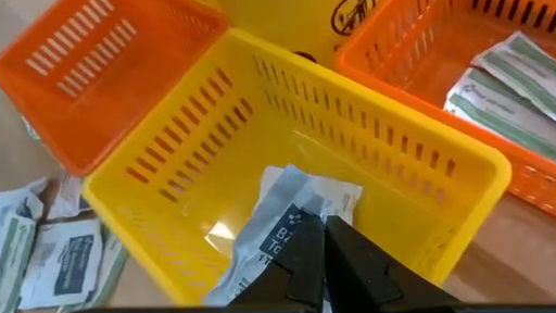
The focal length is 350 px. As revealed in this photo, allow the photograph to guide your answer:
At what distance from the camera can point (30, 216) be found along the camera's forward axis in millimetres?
249

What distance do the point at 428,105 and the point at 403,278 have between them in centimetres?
8.9

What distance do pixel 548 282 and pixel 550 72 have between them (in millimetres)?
104

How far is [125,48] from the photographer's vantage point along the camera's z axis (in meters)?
0.30

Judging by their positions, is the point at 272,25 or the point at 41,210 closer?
the point at 272,25

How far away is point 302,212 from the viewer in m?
0.17

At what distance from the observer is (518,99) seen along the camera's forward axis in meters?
0.17

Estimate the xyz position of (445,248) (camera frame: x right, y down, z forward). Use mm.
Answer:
(54, 30, 110)

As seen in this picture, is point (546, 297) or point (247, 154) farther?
point (247, 154)

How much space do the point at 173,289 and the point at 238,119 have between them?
11.3 cm

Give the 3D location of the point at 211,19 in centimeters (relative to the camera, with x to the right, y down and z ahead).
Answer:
(-3.6, -7.5, 19.5)

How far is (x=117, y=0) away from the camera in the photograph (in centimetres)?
27.9

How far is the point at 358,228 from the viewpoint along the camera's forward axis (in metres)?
0.17

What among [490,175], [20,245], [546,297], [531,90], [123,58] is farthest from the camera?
[123,58]

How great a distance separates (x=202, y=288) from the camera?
5.80 inches

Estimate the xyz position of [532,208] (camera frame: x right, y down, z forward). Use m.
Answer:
(0.117, 0.024, 0.155)

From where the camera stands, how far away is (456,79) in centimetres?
19.3

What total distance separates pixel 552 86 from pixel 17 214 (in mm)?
339

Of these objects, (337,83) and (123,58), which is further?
(123,58)

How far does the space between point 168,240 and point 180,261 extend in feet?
0.06

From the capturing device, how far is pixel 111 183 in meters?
0.18

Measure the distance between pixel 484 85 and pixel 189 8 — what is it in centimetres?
16.8

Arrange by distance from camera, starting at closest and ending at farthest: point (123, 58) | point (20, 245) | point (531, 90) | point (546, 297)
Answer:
1. point (546, 297)
2. point (531, 90)
3. point (20, 245)
4. point (123, 58)
